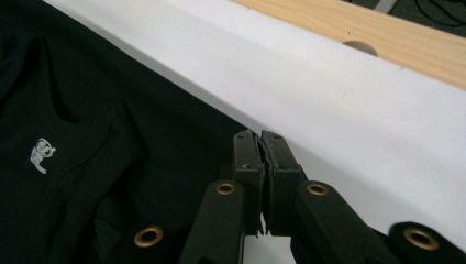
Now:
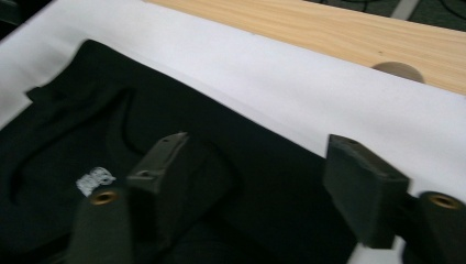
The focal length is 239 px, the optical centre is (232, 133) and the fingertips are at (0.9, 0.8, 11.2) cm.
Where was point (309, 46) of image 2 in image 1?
[293, 23]
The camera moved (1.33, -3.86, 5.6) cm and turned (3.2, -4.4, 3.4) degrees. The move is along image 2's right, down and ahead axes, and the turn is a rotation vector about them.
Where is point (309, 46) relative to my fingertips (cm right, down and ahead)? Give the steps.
In image 1: (293, 23)
Lens distortion: small, but the point shifts too little to triangulate reliably
Depth: about 27.3 cm
Right of the camera = (x - centre x) * depth / focal length = (309 - 232) * 27.3 / 239 = 8.8 cm
Down from the camera = (y - centre y) * depth / focal length = (46 - 133) * 27.3 / 239 = -9.9 cm
From the fingertips = (right, down, depth) - fingertips = (8.8, -9.9, 27.3) - (0.9, 0.8, 11.2) = (7.9, -10.7, 16.1) cm
Between the fingers? no
